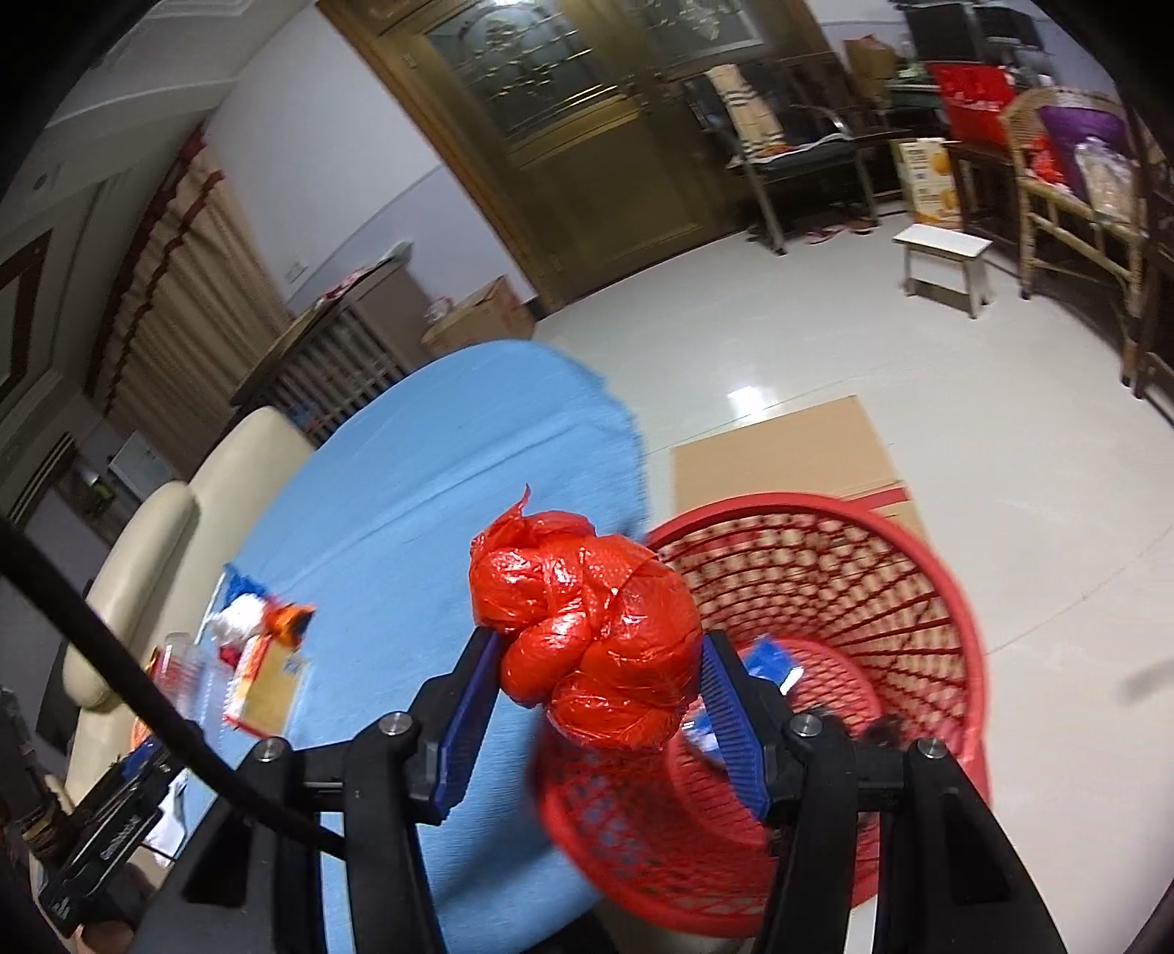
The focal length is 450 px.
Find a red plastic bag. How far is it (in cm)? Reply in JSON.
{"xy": [601, 627], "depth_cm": 10.6}
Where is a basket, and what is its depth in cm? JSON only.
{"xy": [874, 621], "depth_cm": 24.2}
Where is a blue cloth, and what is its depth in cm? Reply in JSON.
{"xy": [368, 534], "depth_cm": 39.5}
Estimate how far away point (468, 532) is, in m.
0.306
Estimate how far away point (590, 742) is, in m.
0.106
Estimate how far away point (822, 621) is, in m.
0.290
